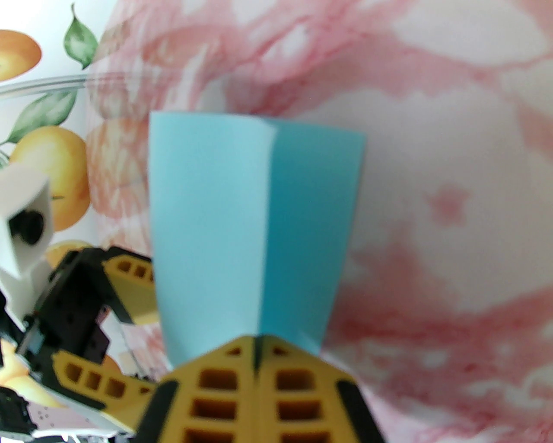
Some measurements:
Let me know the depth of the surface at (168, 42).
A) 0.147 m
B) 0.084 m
A
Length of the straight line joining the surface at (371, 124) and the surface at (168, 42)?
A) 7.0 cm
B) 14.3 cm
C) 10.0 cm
B
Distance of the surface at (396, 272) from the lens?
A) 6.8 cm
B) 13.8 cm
A
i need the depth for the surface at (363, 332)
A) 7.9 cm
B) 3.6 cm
A
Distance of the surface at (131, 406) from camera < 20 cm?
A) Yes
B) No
A
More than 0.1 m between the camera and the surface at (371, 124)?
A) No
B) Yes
A
